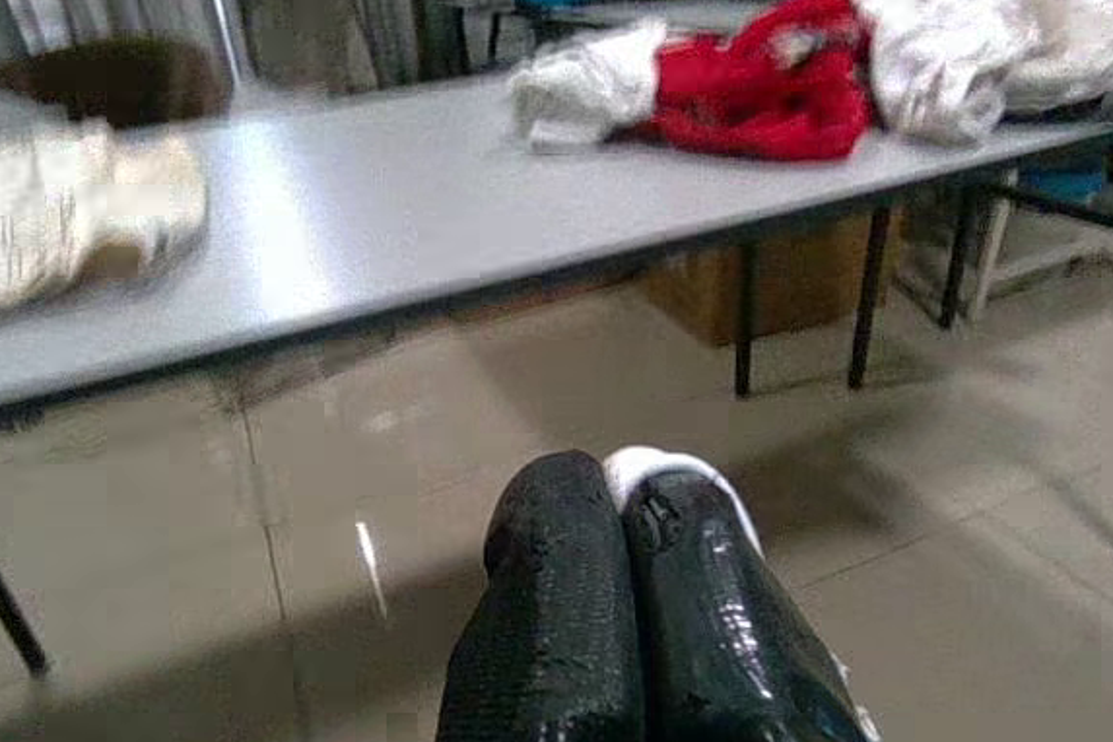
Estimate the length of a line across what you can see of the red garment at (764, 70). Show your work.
True size: about 16.9 cm
Endpoints: (659, 70), (857, 70)
Size in the image = 857 - 659 = 198 px
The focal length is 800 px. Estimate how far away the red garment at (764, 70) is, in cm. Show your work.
Distance from the camera = focal length * true size / size in the image = 800 * 16.9 / 198 = 68.3 cm
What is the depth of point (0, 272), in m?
0.502
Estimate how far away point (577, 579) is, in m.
0.069
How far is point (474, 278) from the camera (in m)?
0.483
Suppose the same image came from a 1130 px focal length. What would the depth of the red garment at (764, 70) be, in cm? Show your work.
Distance from the camera = focal length * true size / size in the image = 1130 * 16.9 / 198 = 96.4 cm
